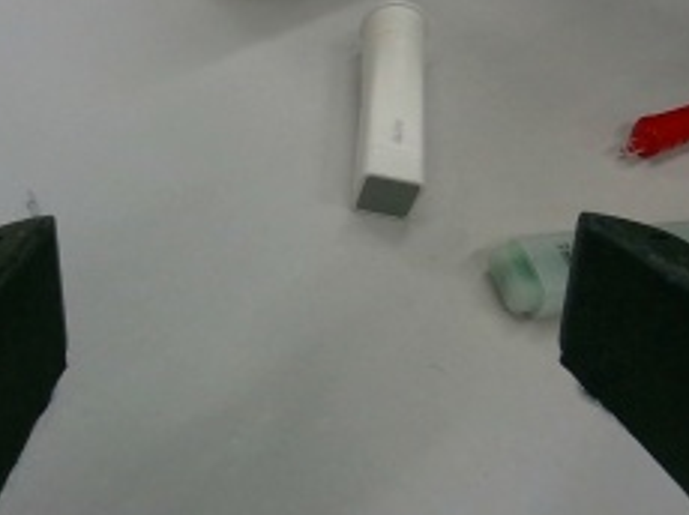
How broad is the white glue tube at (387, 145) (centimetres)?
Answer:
2.0cm.
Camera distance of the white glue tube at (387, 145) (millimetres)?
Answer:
206mm.
